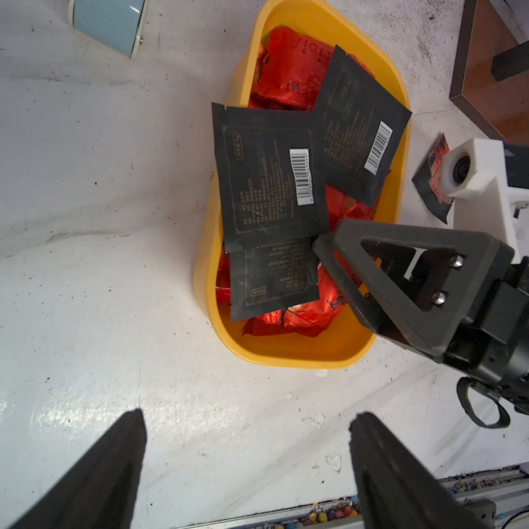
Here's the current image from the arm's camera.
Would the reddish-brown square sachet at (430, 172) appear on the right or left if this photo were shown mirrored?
left
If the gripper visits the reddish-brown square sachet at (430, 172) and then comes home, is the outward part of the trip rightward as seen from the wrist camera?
yes
